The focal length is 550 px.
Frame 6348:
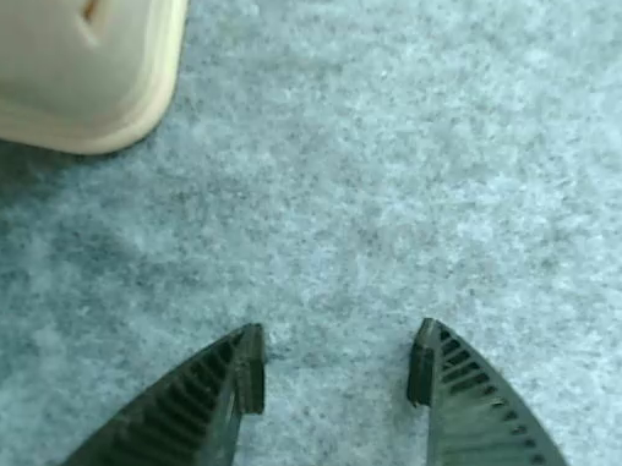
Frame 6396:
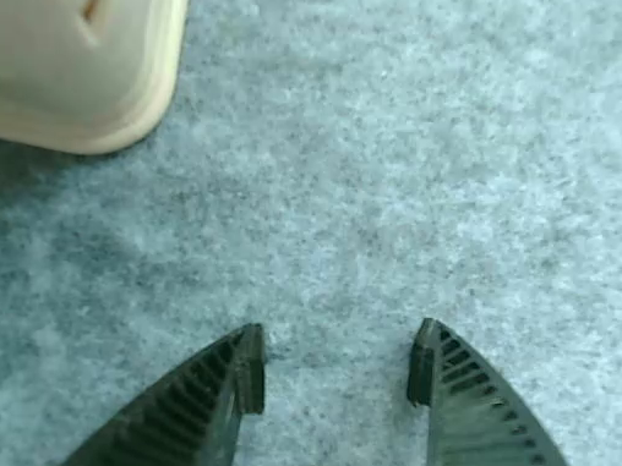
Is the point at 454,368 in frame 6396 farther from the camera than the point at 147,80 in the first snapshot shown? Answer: No
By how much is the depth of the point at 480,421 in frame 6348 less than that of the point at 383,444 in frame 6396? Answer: 5 cm
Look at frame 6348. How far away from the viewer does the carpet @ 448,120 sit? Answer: 14 cm
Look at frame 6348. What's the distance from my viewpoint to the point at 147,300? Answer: 14 cm
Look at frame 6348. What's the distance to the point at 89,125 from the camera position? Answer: 13 cm
